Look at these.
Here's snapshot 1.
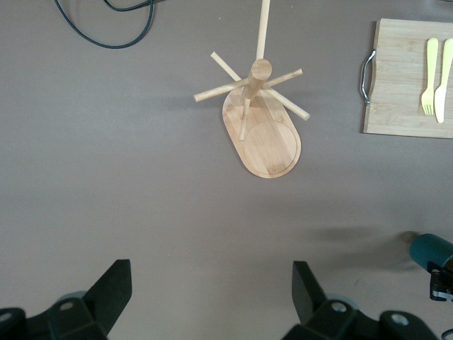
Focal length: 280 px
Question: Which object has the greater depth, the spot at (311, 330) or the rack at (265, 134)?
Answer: the rack at (265, 134)

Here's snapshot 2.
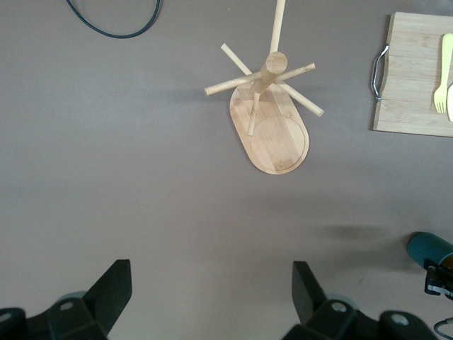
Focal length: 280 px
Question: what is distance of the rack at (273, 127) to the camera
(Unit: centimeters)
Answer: 59.5 centimeters

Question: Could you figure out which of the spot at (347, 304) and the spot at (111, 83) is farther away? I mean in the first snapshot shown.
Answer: the spot at (111, 83)

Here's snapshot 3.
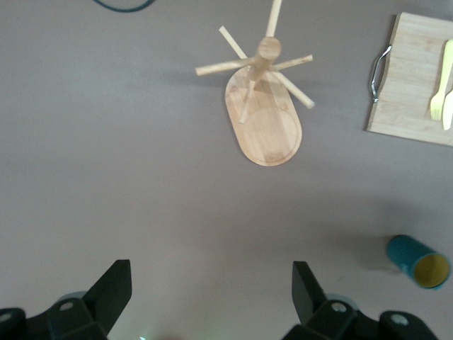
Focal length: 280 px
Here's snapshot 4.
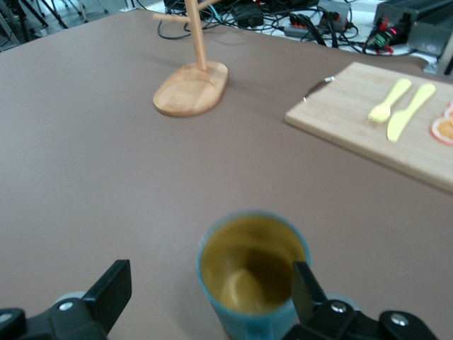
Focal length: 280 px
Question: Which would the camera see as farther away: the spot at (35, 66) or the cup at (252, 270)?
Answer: the spot at (35, 66)

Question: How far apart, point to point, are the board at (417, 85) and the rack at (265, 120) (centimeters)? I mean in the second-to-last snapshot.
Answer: 32.7 centimeters

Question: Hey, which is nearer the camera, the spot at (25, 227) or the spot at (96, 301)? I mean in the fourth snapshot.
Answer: the spot at (96, 301)

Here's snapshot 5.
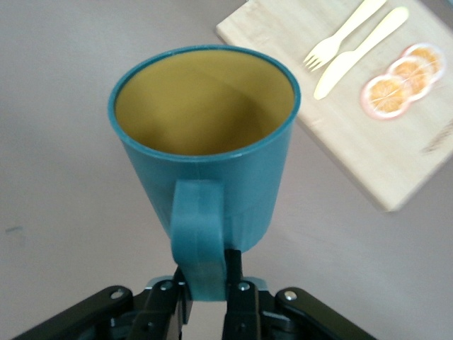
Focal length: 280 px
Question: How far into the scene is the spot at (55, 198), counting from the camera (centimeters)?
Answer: 33.8 centimeters

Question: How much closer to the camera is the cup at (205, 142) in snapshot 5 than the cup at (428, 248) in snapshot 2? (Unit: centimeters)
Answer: 41.5 centimeters

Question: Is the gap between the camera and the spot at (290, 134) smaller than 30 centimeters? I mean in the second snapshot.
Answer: no

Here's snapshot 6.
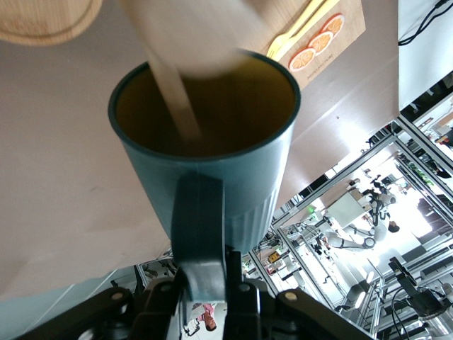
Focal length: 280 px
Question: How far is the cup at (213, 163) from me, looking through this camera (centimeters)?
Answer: 9.1 centimeters

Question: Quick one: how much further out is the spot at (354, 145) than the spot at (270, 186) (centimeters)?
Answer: 134.7 centimeters

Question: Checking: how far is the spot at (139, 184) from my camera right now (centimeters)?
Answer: 63.8 centimeters

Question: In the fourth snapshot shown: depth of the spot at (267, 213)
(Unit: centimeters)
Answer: 34.1 centimeters

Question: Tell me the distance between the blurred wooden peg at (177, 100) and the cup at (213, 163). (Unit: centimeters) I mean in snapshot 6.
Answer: 5.2 centimeters

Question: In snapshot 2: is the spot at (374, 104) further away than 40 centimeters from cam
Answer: yes

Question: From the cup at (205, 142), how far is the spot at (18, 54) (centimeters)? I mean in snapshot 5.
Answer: 35.7 centimeters

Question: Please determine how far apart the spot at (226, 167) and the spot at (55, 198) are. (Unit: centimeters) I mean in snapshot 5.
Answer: 33.0 centimeters

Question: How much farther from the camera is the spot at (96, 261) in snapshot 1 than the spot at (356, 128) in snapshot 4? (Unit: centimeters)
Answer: 23.9 centimeters

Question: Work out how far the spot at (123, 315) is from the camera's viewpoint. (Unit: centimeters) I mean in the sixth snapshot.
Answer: 10.6 centimeters

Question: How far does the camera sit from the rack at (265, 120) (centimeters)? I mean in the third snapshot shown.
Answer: 59.0 centimeters

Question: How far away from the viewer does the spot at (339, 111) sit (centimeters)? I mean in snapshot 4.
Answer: 44.7 centimeters

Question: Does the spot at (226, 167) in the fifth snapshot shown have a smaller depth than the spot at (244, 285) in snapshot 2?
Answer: yes

